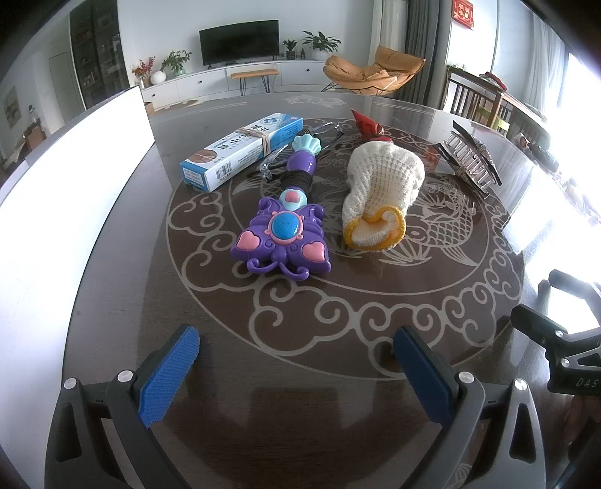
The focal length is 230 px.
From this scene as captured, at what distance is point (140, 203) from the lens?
18.6cm

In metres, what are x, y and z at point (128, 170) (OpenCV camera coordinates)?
(-0.202, -0.111, 0.215)

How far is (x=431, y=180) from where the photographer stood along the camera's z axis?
0.677 ft

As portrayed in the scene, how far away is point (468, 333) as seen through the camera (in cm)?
11.1

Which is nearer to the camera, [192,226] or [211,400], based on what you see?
[211,400]

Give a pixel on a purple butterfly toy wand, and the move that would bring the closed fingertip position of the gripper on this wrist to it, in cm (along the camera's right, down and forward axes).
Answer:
(284,233), offset (-0.5, -5.0, -0.2)

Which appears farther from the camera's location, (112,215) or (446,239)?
(112,215)

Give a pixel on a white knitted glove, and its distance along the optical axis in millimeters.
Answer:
(379, 192), 136 millimeters

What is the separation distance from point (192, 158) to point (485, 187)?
1.027 feet

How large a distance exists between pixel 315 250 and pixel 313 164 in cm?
7.9

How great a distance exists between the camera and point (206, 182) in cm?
17.7

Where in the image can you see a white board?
(75, 180)

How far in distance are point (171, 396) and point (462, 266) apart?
19.7 cm

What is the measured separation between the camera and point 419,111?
0.387 metres

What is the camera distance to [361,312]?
123 mm

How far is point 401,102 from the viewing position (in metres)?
0.414

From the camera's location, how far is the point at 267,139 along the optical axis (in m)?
0.204

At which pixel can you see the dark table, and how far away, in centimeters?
(300,376), 10.4 centimeters

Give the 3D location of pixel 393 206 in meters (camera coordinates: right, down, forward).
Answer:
(0.060, -0.033, 0.128)

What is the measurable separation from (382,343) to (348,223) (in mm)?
72

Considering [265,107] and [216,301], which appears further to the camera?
[265,107]
